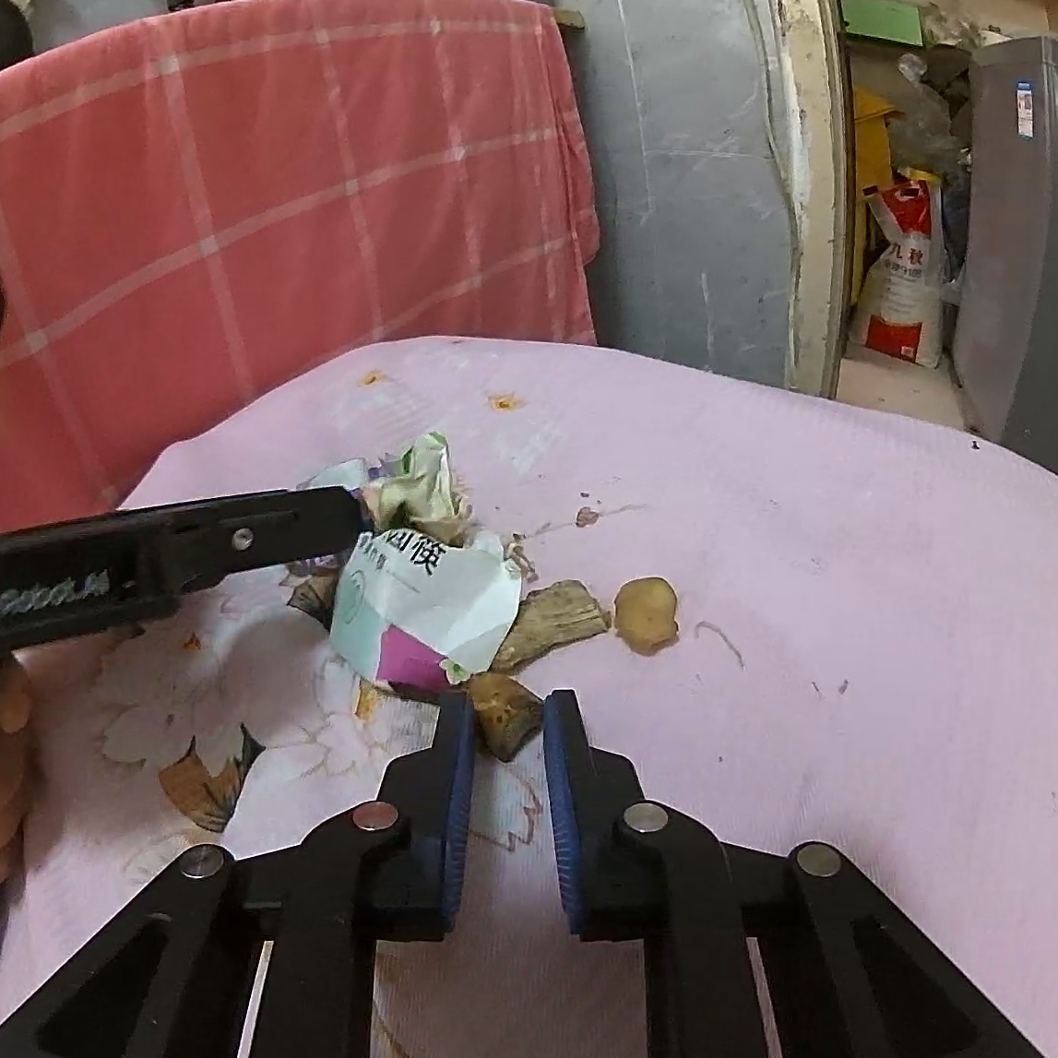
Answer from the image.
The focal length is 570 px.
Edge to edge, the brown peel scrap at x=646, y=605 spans 0.6 inches.
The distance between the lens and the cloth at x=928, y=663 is 4.3 inches.
